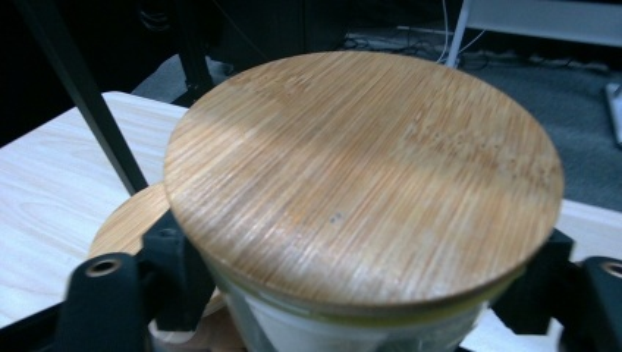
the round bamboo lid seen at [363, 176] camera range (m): 0.04
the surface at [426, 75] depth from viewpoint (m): 0.06
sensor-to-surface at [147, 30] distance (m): 1.34
